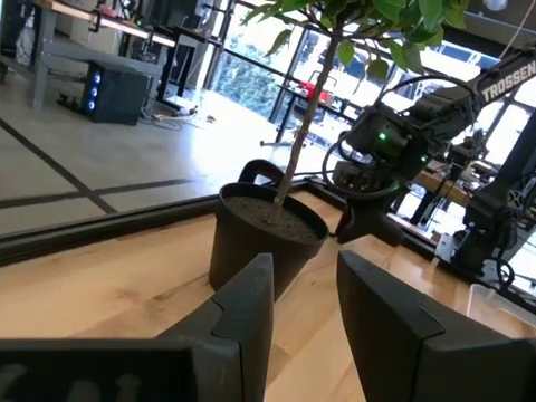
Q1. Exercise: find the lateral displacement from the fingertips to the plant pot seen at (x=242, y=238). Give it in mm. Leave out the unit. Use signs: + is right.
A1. -36

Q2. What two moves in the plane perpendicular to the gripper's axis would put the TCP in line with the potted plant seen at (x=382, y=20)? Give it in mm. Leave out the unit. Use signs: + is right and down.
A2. 80, -97

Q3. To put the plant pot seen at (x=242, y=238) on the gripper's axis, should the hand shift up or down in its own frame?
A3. down

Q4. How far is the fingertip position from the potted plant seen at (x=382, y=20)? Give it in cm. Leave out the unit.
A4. 26

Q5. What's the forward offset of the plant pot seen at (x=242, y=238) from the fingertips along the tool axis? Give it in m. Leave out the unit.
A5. 0.21

